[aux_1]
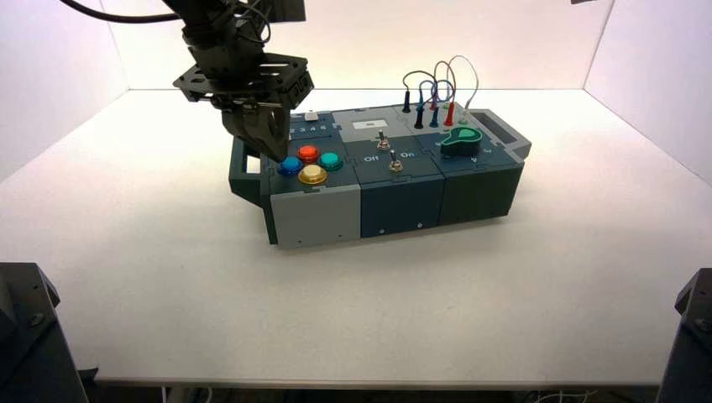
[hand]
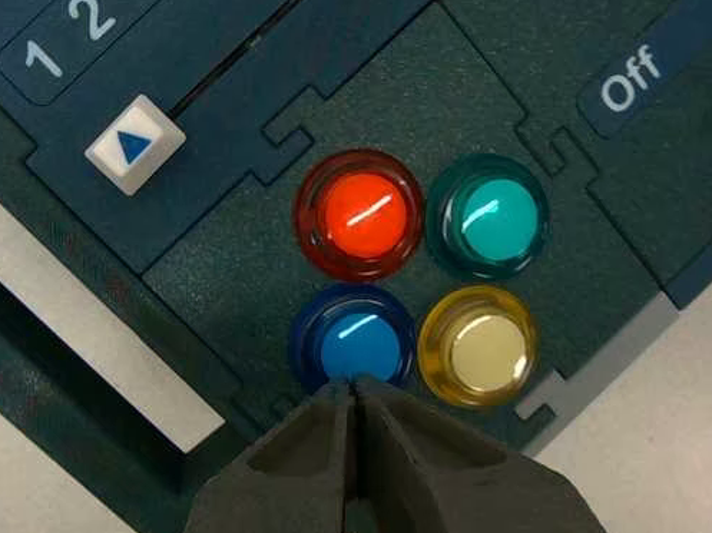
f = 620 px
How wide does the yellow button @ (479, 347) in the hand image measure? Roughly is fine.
3 cm
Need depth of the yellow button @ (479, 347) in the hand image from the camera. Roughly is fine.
16 cm
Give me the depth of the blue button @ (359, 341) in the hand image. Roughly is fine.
15 cm
